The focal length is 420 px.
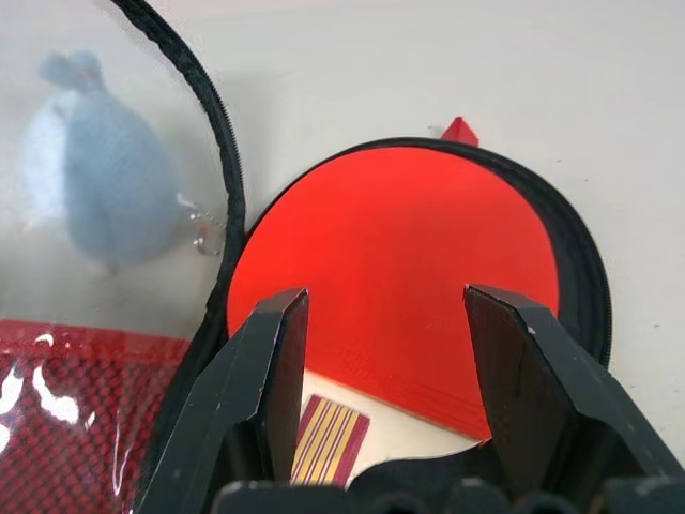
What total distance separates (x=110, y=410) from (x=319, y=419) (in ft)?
0.299

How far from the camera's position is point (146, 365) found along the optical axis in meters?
0.190

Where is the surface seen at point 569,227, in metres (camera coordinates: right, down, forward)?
(0.113, -0.014, 0.205)

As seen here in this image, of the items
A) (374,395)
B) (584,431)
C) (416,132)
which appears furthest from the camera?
(416,132)

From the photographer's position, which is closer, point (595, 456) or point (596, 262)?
point (595, 456)

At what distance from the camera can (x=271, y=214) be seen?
0.712 feet

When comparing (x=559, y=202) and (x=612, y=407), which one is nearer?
(x=612, y=407)

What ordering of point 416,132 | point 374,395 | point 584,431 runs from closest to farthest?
point 584,431, point 374,395, point 416,132

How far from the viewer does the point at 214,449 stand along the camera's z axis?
2.24 inches

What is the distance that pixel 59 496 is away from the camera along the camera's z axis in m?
0.165

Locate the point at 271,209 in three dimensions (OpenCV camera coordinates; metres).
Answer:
(-0.035, -0.024, 0.219)

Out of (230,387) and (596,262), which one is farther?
(596,262)

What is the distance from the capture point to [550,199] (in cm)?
21.4

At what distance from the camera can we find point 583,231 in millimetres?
200

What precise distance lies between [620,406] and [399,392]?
107 millimetres

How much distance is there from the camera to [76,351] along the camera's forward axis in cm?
18.7

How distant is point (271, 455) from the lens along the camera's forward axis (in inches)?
2.53

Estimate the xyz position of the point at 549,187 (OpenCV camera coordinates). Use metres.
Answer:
(0.109, -0.035, 0.217)

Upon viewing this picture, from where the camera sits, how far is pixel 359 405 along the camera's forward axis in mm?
169

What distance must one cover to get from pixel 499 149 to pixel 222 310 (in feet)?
0.612

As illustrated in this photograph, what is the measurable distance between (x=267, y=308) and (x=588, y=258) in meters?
0.172

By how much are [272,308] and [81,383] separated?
0.486ft

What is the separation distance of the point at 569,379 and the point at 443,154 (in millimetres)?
177
